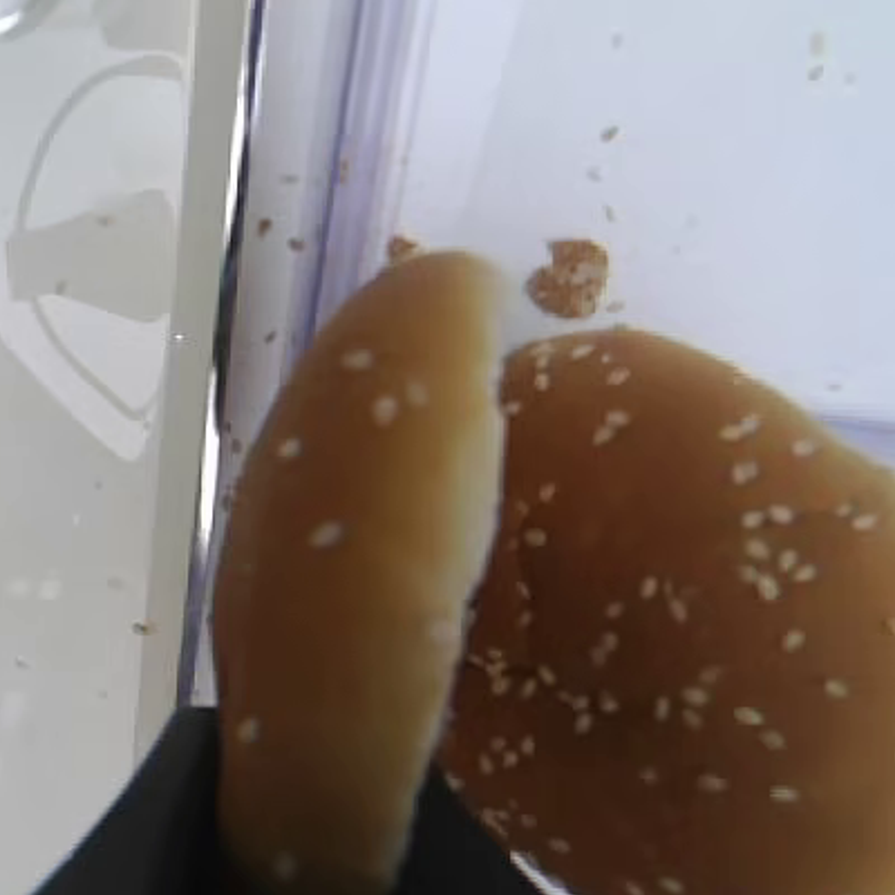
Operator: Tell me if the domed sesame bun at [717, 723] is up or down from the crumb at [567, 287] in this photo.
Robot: Down.
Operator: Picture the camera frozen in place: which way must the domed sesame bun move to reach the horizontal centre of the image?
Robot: Left.
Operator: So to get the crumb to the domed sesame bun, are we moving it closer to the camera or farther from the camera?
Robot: Closer.
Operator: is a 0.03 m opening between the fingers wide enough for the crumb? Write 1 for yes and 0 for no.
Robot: 1
